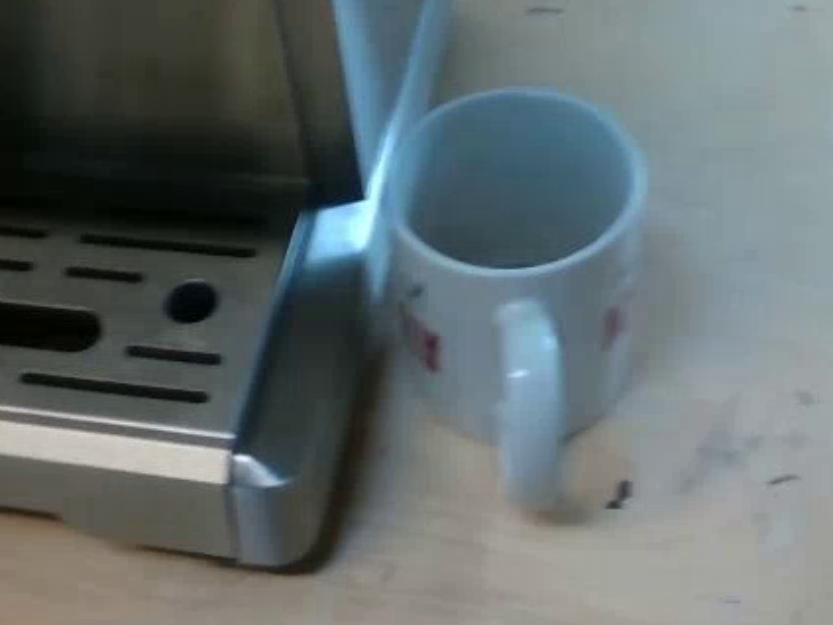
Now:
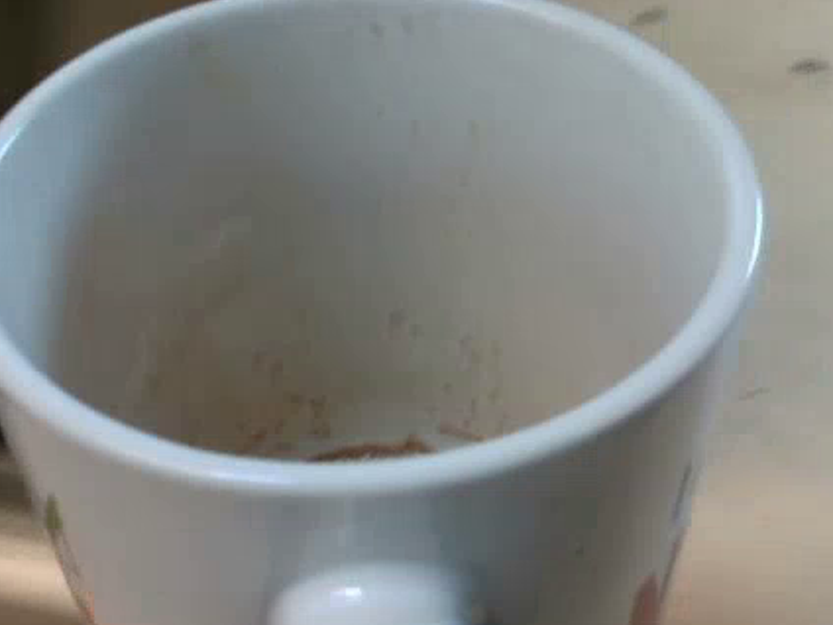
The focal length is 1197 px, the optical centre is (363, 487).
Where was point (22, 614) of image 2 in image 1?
[60, 469]
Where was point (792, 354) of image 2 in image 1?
[658, 206]
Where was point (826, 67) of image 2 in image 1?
out of view
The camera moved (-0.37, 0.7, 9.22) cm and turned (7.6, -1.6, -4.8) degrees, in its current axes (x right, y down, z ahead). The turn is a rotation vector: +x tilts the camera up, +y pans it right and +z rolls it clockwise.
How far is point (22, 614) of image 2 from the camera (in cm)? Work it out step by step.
In image 1: (60, 469)
Lens distortion: small
Corrected for the turn = (60, 469) rotated by (-7.6, 1.6, 4.8) degrees = (90, 604)
Shift in x = 90 − 22 = 68 px
Pixels from centre = 90 − 363 = -273 px
Depth = (focal length × move right − pixels from centre × move ahead) / shift = (1197 × (-0.37) − (-273) × 9.22) / 68 = (-442.89 − (-2517.06)) / 68 = 2074.17 / 68 = 30.5 cm
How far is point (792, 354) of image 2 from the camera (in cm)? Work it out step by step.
In image 1: (658, 206)
Lens distortion: small
Corrected for the turn = (658, 206) rotated by (-7.6, 1.6, 4.8) degrees = (703, 394)
Shift in x = 703 − 792 = -89 px
Pixels from centre = 703 − 363 = 340 px
Depth = (focal length × move right − pixels from centre × move ahead) / shift = (1197 × (-0.37) − 340 × 9.22) / (-89) = (-442.89 − 3134.8) / (-89) = -3577.69 / (-89) = 40.2 cm
